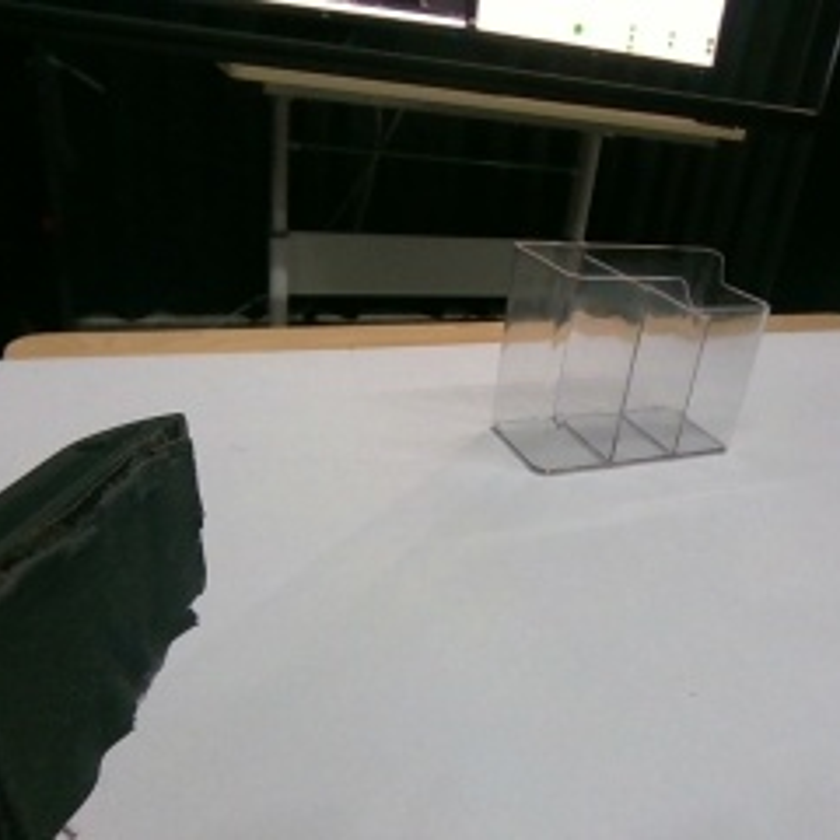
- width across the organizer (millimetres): 133
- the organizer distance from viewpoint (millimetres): 362
